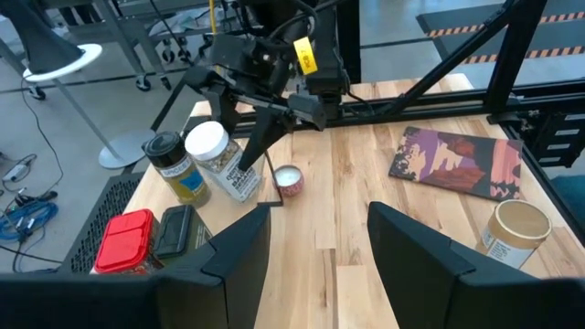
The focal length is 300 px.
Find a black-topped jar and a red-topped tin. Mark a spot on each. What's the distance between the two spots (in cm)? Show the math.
Black-topped jar: pixel (169, 158), depth ≈ 34.4 cm
Red-topped tin: pixel (124, 254), depth ≈ 27.5 cm
Difference across the image ≈ 9.3 cm
Depth difference = 34.4 - 27.5 = 6.9 cm
Total distance = √(difference across the image² + depth difference²) = √(9.3² + 6.9²) = 11.6 cm
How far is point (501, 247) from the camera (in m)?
0.376
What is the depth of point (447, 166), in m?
0.576
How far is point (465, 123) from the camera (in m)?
0.665
